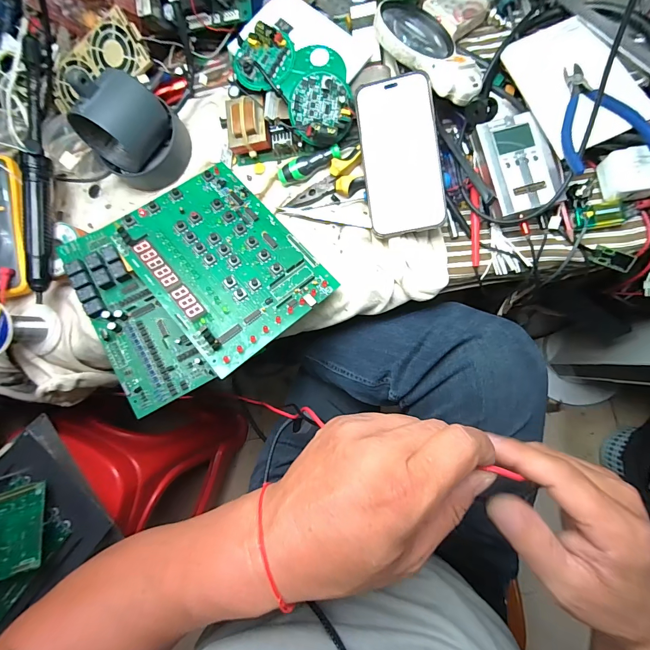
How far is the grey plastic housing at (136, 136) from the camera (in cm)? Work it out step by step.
Edge pixels: (70, 71), (178, 179)
Physical size parallel to the image plane ≈ 18.1 cm
Apparent size = √((178 - 70)² + (179 - 71)²) = 153 px
Focal length ≈ 350 px
Depth = focal length · physical size / apparent size = 350 · 18.1 / 153 = 41.4 cm
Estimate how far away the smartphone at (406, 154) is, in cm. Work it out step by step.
Edge pixels: (390, 78), (410, 232)
Physical size parallel to the image plane ≈ 16.8 cm
Apparent size = √((410 - 390)² + (232 - 78)²) = 155 px
Depth = focal length · physical size / apparent size = 350 · 16.8 / 155 = 37.9 cm
